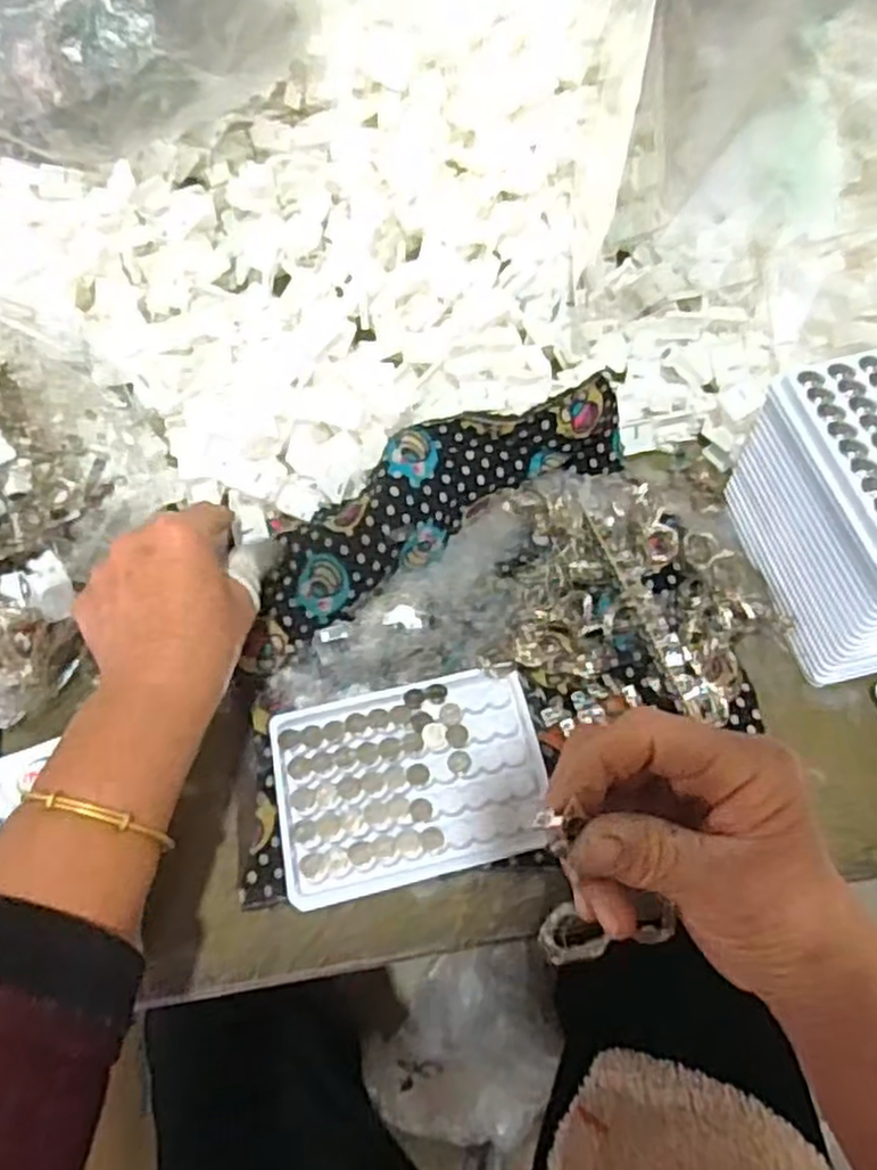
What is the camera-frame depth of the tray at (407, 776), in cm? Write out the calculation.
Edges: (277, 817), (541, 754)
Actual span across the view ≈ 13.4 cm
Apparent span = √((541 − 277)² + (817 − 754)²) = 271 px
Focal length ≈ 830 px
Distance = focal length × actual span / apparent span = 830 × 13.4 / 271 = 41.0 cm
